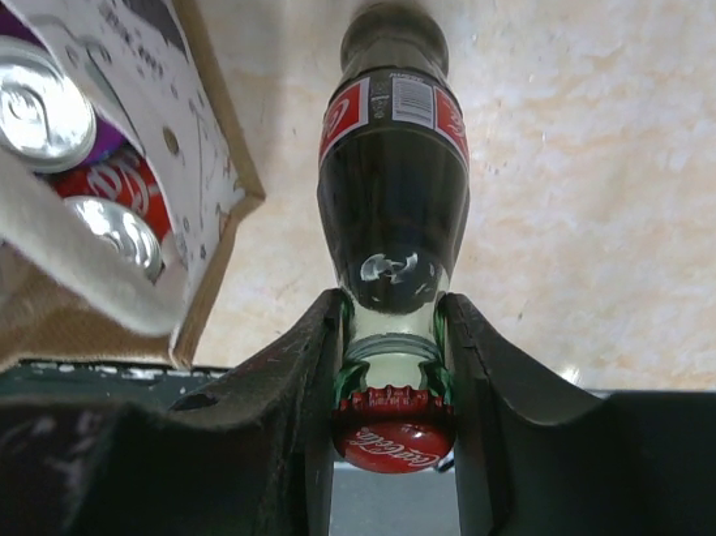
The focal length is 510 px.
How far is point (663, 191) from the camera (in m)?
0.38
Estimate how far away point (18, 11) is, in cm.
14.7
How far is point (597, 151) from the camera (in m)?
0.36
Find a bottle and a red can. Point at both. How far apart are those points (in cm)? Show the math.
Bottle: at (393, 193), depth ≈ 15.4 cm
Red can: at (123, 180), depth ≈ 23.3 cm
Gap across the image ≈ 12.7 cm
Depth gap = 23.3 − 15.4 = 7.9 cm
Straight-line distance = √(gap across the image² + depth gap²) = √(12.7² + 7.9²) = 15.0 cm
